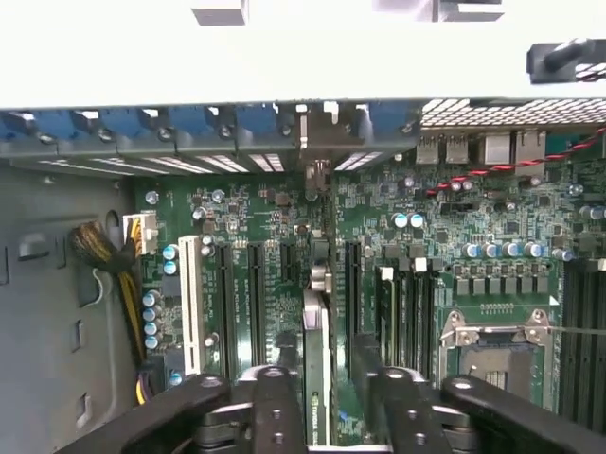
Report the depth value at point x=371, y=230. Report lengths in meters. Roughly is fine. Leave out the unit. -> 0.24
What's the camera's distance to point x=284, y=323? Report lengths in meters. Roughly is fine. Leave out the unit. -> 0.24
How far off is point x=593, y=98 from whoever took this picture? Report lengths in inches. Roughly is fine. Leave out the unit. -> 3
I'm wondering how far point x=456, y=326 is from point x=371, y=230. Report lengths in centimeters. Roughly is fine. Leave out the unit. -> 9
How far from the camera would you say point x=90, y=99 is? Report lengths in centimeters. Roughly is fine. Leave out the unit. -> 8
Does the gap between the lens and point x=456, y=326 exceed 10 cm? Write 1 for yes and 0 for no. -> 1
